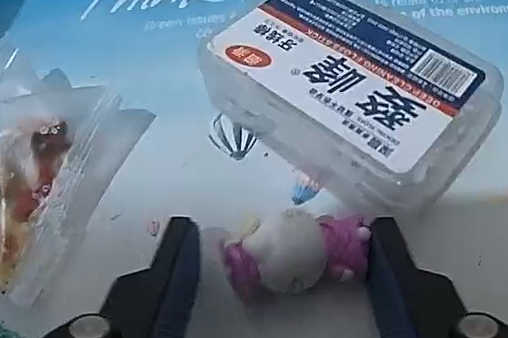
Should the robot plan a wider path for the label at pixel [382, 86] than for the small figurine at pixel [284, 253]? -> Yes
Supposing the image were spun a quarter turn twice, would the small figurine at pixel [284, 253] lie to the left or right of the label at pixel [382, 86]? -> Right
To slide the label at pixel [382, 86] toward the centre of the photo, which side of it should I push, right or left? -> Right
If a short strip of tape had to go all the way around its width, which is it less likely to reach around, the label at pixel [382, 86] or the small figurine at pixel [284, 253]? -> The label
